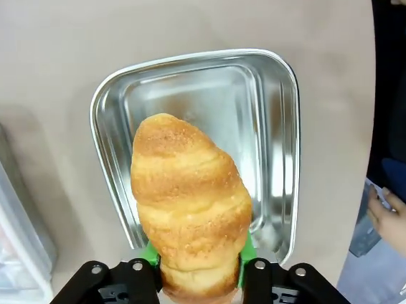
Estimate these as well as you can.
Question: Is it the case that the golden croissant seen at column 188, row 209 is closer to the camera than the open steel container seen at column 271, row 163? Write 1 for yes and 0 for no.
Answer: 1

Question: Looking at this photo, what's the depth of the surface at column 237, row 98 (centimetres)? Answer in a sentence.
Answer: Measured from the camera, the surface at column 237, row 98 is 20.2 centimetres away.

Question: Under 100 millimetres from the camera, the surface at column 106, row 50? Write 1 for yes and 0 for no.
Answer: 0

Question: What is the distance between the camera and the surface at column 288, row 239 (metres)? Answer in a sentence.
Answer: In this image, the depth of the surface at column 288, row 239 is roughly 0.200 metres.

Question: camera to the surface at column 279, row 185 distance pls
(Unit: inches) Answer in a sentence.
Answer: Along the camera's viewing axis, the surface at column 279, row 185 is 8.0 inches out.

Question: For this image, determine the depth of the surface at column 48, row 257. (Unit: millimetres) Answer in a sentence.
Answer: Along the camera's viewing axis, the surface at column 48, row 257 is 196 millimetres out.

